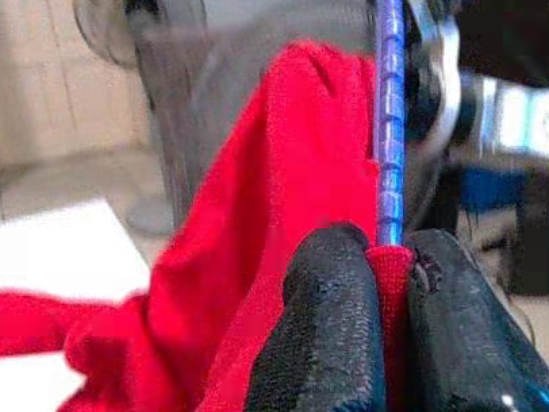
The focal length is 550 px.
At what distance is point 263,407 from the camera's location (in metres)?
0.061

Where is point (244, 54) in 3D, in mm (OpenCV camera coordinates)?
(-43, -220, 809)

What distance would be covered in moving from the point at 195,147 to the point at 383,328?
0.798 m

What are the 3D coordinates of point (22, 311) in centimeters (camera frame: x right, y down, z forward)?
(-19.3, 8.2, 44.4)

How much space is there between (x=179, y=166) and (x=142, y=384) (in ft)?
2.421

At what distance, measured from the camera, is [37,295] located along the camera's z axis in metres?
0.470

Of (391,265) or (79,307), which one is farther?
(79,307)

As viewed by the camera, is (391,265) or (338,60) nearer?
(391,265)

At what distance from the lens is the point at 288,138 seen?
6.10 inches

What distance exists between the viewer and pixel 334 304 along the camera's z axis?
0.067 meters

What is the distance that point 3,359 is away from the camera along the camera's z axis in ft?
1.318

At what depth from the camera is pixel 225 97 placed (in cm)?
81.7

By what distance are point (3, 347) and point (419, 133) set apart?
1.087ft

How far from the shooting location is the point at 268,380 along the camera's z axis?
0.063m

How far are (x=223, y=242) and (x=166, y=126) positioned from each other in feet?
2.780

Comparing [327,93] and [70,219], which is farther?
[70,219]

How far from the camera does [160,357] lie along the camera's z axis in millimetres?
272

